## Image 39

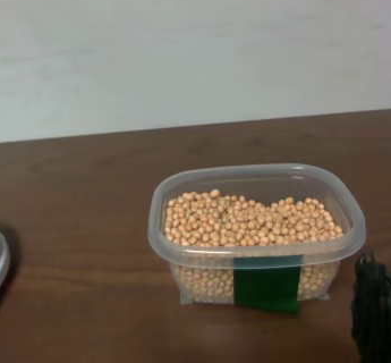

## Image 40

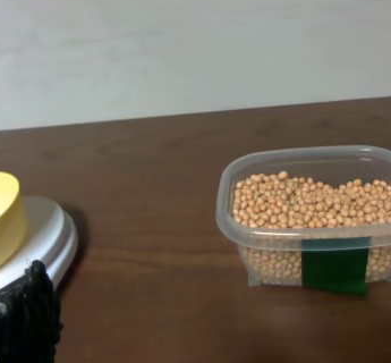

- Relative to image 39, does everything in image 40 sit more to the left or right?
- right
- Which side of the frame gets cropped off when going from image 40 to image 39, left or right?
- left
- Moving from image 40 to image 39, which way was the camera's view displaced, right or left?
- right
